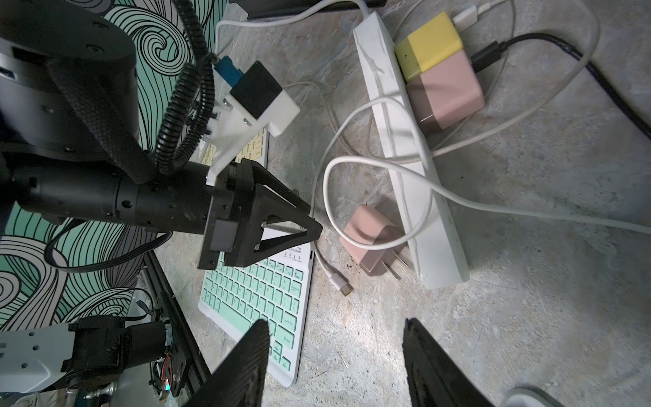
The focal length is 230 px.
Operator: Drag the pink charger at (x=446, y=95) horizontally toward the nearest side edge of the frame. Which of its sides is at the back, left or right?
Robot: left
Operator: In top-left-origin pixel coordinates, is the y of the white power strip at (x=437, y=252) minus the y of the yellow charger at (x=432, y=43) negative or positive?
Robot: positive
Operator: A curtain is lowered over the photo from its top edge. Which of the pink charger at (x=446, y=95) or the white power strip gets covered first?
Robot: the pink charger
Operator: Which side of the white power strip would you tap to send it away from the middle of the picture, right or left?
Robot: left
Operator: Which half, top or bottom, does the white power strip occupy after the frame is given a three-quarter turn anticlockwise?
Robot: bottom
